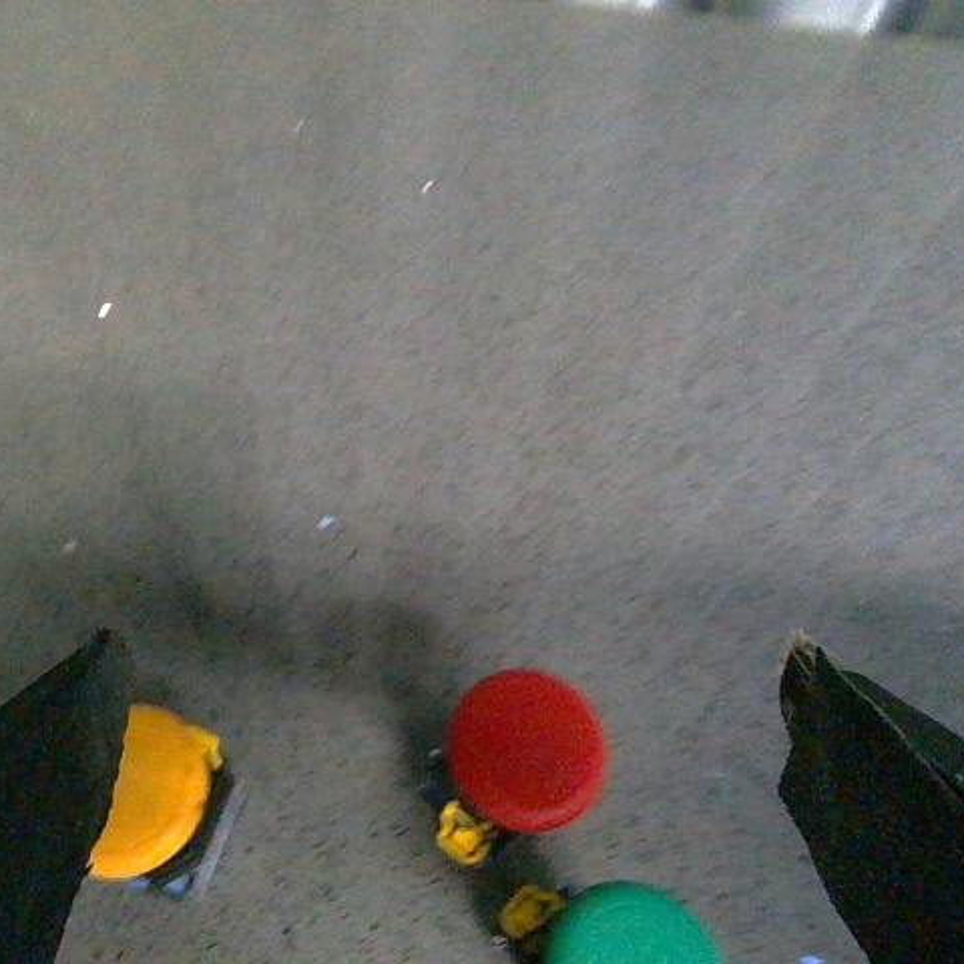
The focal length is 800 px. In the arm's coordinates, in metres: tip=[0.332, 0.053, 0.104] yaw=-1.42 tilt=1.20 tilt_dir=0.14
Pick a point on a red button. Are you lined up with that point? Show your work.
Red button: at (529, 750)
Spot straight below the gripper: (381, 925)
Offset right in the picture ≈ 0.032 m
Offset up in the picture ≈ 0.025 m
Picture right, in the arm's axes = (cos(yaw), sin(yaw)) = (cos(-1.42), sin(-1.42)) = (0.150, -0.989)
Picture up, in the arm's axes = (-sin(yaw), cos(yaw)) = (0.989, 0.150)
Move = offset right × picture right + offset up × picture up = 0.032 × (0.150, -0.989) + 0.025 × (0.989, 0.150) = (0.030, -0.028) m
Goal = tip + move = (0.332, 0.053) + (0.030, -0.028) = (0.362, 0.025) m
Distance to move = √(0.030² + (-0.028)²) = 0.041 m
Lined up (within 0.02 m)? 0.041 ≥ 0.02, so no
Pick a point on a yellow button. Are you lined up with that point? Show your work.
Yellow button: at (159, 790)
Spot straight below the gripper: (381, 925)
Offset right in the picture ≈ -0.054 m
Offset up in the picture ≈ 0.015 m
Picture right, in the arm's axes = (cos(yaw), sin(yaw)) = (cos(-1.42), sin(-1.42)) = (0.150, -0.989)
Picture up, in the arm's axes = (-sin(yaw), cos(yaw)) = (0.989, 0.150)
Move = offset right × picture right + offset up × picture up = -0.054 × (0.150, -0.989) + 0.015 × (0.989, 0.150) = (0.007, 0.056) m
Goal = tip + move = (0.332, 0.053) + (0.007, 0.056) = (0.339, 0.109) m
Distance to move = √(0.007² + 0.056²) = 0.056 m
Lined up (within 0.02 m)? 0.056 ≥ 0.02, so no
